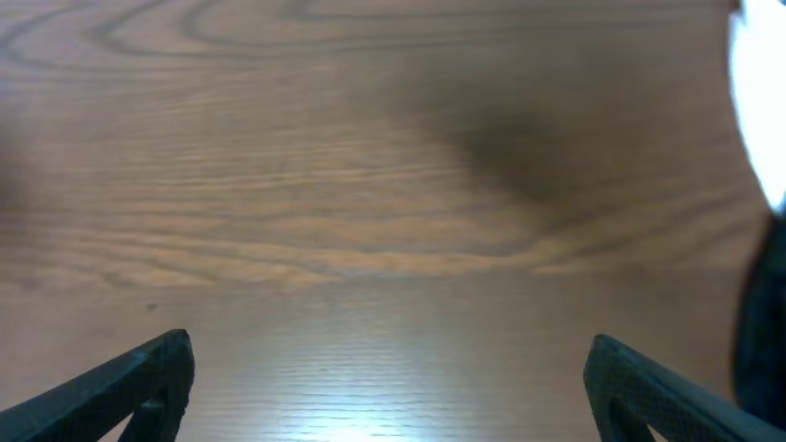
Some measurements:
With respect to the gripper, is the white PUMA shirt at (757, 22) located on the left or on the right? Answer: The answer is right.
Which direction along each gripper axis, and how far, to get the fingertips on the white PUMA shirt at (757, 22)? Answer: You'd move 0.260 metres right, 0.081 metres up and 0.245 metres forward.
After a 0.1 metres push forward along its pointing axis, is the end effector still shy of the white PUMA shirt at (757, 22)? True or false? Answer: true
